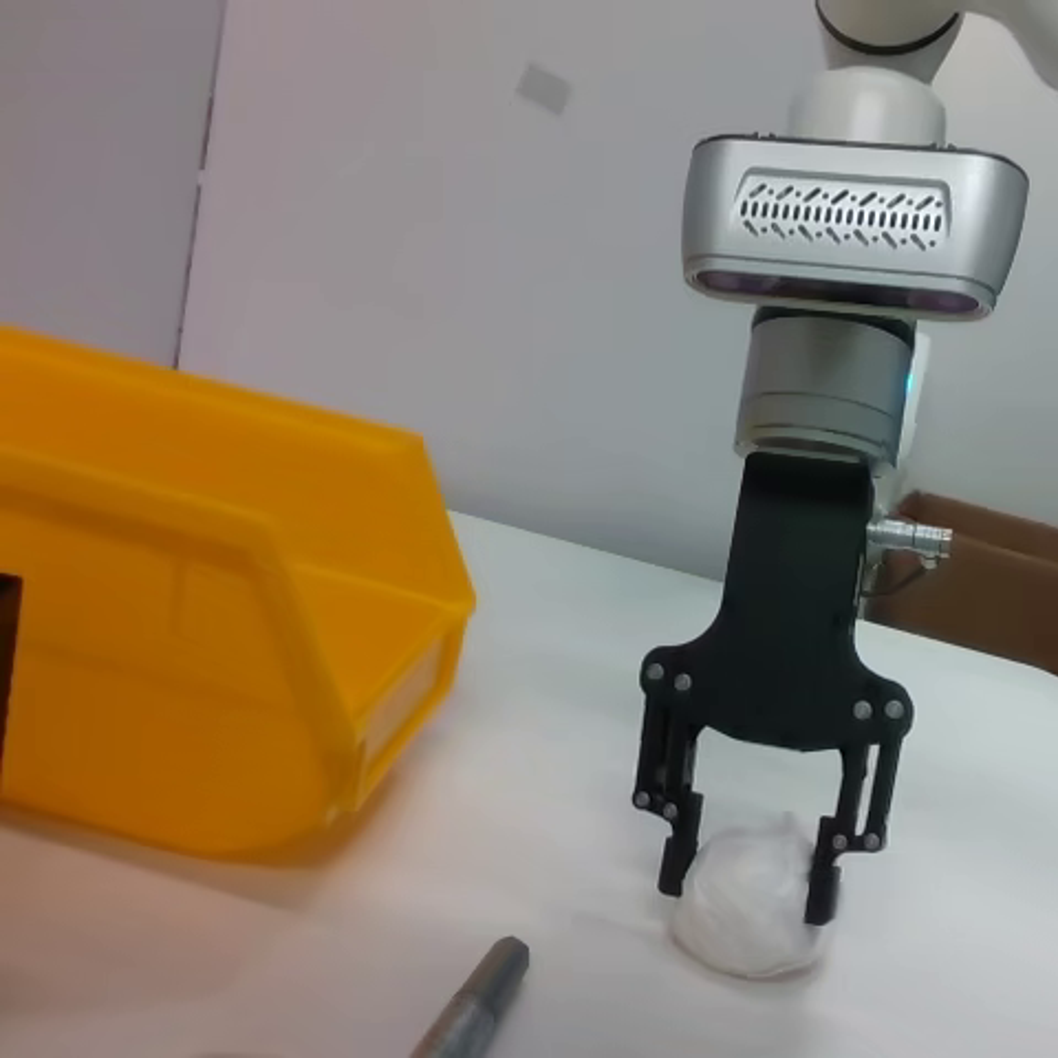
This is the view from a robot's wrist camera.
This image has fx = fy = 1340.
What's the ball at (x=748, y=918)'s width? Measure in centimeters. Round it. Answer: 4cm
